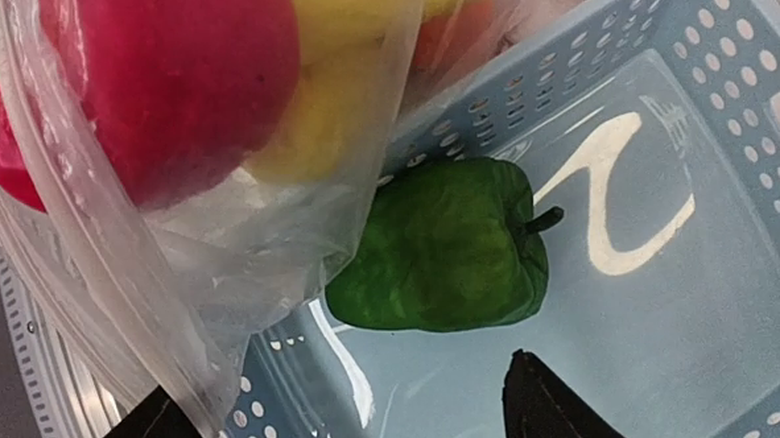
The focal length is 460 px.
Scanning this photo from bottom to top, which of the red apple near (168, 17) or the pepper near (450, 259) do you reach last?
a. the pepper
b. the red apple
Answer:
b
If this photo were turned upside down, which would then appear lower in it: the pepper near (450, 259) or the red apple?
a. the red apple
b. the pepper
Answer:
a
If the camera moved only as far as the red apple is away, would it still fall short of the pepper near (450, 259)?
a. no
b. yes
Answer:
b
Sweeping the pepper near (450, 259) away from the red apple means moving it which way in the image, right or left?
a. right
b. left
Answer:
a
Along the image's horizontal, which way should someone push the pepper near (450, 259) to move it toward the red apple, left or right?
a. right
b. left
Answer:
b
